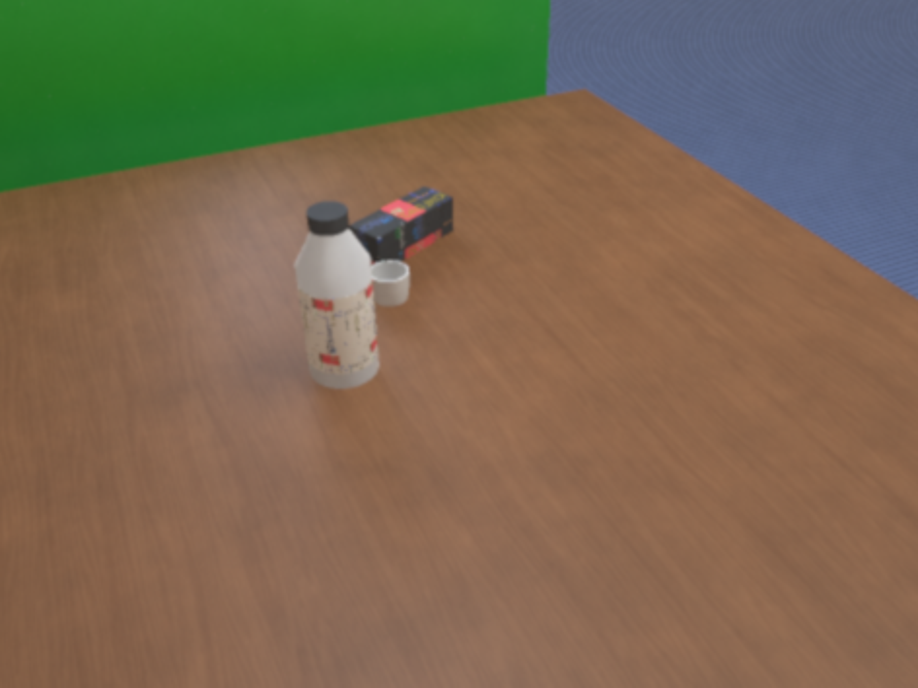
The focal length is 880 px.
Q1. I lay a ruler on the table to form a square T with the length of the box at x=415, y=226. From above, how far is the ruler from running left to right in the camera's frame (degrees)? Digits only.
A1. 41

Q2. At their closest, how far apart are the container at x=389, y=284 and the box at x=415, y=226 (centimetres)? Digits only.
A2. 2.2

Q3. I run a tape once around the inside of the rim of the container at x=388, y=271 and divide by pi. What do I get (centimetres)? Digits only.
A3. 3.3

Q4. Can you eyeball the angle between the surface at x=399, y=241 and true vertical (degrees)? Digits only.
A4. 0

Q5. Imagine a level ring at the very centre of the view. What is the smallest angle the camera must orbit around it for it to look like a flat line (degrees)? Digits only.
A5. 37

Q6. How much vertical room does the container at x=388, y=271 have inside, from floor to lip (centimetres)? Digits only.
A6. 2.1

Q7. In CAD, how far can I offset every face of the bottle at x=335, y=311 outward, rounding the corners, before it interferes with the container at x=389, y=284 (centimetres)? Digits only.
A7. 6.2

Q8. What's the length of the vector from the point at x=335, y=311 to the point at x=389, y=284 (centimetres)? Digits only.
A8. 12.8

